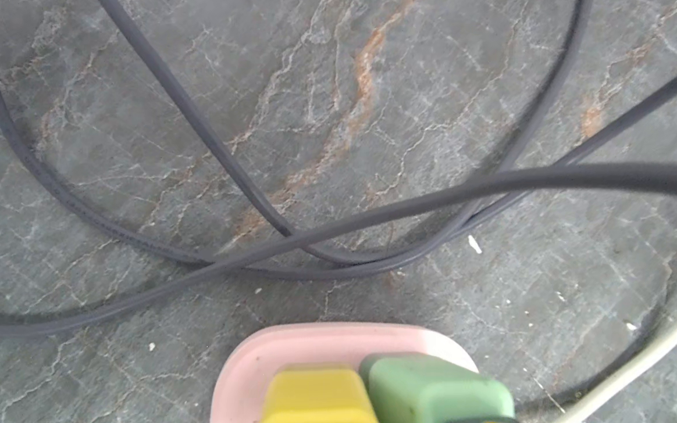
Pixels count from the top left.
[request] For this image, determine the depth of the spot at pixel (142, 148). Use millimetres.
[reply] Roughly 164 millimetres.
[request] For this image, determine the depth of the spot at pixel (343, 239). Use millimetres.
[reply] Roughly 170 millimetres.
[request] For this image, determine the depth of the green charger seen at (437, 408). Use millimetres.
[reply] Roughly 97 millimetres.
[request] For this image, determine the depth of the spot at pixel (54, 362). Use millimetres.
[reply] Roughly 143 millimetres.
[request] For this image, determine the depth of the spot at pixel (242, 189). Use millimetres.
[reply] Roughly 160 millimetres.
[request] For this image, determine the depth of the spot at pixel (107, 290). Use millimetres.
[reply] Roughly 151 millimetres.
